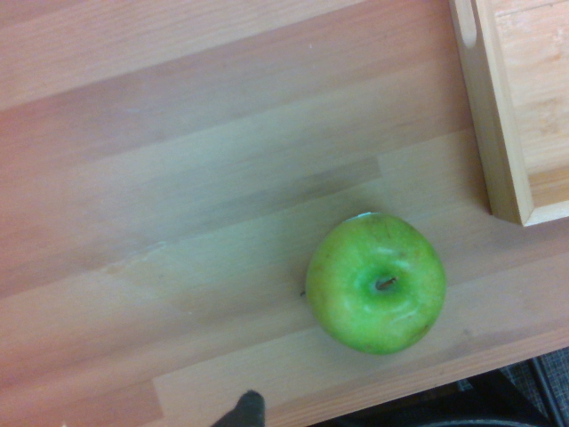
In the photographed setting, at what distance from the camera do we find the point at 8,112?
0.308 m

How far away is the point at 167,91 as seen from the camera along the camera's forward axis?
1.023 ft

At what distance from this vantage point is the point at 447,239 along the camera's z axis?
1.062ft

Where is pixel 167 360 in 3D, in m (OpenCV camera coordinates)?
(-0.070, 0.090, 0.320)

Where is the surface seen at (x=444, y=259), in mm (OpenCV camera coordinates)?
(95, 31, 325)

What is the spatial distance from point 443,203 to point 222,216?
131 millimetres

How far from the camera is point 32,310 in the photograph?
316 mm

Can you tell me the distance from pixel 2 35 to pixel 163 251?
5.95 inches

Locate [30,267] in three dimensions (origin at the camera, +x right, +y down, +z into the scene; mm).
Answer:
(-147, 34, 314)

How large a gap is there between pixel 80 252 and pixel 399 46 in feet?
0.723

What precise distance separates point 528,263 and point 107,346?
255mm

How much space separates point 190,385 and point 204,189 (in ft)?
0.382

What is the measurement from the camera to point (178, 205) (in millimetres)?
316

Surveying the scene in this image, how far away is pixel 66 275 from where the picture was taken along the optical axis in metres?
0.315

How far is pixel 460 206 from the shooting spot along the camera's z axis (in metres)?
0.323

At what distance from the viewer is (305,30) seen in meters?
0.313

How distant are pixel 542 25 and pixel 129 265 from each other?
277mm

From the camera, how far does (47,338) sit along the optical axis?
0.317 metres
